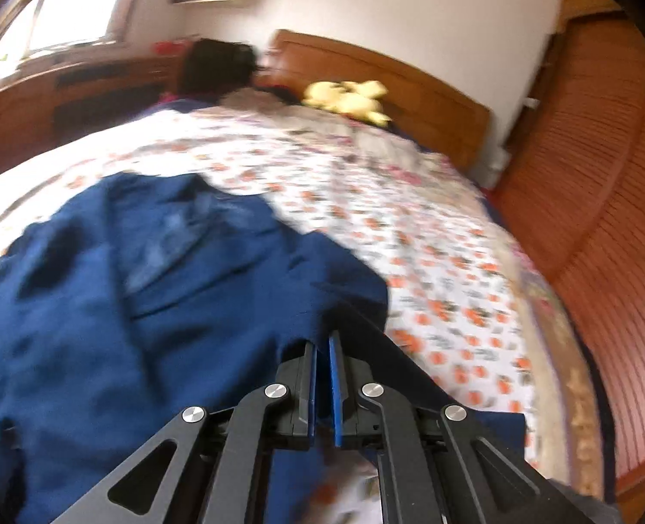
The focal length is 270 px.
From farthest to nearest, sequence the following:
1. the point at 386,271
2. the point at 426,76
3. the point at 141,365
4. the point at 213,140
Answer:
the point at 426,76 → the point at 213,140 → the point at 386,271 → the point at 141,365

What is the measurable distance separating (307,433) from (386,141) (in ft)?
4.174

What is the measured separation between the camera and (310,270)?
31.0 centimetres

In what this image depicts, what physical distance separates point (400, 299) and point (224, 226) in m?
0.273

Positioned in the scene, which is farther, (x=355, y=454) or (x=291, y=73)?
(x=291, y=73)

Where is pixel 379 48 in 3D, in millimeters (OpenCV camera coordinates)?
(354, -1346, 1235)

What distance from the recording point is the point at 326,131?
1113 mm

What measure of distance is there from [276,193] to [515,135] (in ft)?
5.430

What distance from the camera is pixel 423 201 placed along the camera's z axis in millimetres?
747

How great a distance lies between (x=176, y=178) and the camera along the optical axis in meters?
0.397

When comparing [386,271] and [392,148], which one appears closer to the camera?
[386,271]

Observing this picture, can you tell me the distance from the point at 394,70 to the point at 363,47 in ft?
0.806

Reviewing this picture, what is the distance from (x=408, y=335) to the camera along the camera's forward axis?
12.44 inches

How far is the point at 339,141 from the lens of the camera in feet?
3.430

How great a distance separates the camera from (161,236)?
30.6cm

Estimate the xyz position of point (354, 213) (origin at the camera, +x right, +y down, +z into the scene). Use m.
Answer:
(0.066, -0.100, 0.539)

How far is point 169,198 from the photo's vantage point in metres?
0.367

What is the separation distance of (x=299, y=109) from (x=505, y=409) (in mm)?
1417

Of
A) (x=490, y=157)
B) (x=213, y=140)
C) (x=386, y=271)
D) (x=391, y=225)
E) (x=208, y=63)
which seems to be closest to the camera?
(x=386, y=271)

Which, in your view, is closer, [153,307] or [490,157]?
[153,307]

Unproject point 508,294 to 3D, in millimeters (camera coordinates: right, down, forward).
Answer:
(354, 59, 413)

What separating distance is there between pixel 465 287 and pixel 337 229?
260 millimetres

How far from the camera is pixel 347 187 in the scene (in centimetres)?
63.9
